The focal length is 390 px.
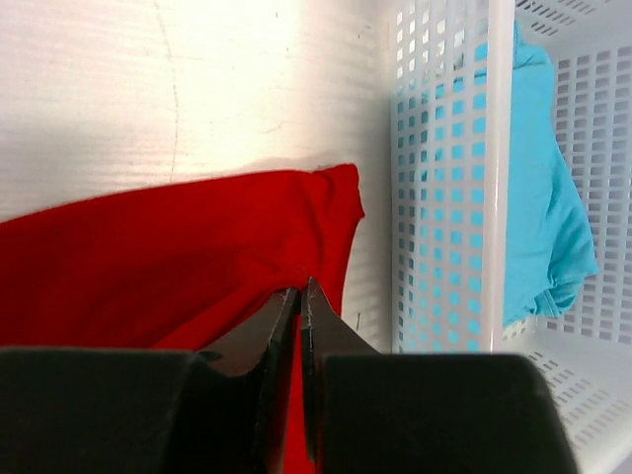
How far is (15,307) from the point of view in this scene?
0.516 ft

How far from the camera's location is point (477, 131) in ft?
0.551

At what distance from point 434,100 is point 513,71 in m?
0.150

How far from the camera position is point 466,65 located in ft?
0.565

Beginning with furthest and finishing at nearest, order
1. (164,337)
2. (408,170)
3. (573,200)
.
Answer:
(573,200) → (408,170) → (164,337)

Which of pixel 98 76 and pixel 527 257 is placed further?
pixel 527 257

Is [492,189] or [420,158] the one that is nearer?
[492,189]

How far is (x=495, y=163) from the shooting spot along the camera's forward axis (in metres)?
0.159

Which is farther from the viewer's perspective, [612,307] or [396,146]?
[612,307]

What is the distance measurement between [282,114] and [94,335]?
5.77 inches

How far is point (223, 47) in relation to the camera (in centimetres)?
19.4

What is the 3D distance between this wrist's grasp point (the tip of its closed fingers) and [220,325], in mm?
68

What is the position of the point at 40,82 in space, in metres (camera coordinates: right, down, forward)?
(-0.112, -0.065, 0.155)

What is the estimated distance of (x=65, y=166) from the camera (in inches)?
6.41

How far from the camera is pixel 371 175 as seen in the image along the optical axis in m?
0.256

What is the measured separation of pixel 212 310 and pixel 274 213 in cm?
6.0

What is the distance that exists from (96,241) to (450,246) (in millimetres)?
167

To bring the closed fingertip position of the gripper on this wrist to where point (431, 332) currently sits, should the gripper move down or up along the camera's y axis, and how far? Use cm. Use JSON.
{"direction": "down", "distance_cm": 3.4}

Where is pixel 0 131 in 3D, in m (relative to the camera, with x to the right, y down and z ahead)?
(-0.124, -0.044, 0.150)

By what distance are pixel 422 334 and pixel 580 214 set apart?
0.706ft

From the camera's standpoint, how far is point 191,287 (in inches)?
7.54

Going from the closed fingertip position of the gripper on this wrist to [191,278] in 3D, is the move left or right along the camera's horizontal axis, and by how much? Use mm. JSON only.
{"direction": "left", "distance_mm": 56}

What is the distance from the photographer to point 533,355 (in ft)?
1.172

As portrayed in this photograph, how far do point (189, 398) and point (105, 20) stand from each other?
0.189m

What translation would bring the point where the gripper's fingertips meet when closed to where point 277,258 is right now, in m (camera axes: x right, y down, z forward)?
(-0.015, -0.008, 0.064)

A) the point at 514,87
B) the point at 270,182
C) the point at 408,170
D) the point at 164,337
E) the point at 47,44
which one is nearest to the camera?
the point at 47,44

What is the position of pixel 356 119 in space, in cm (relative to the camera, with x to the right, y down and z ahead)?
(2.6, -7.8, 24.5)
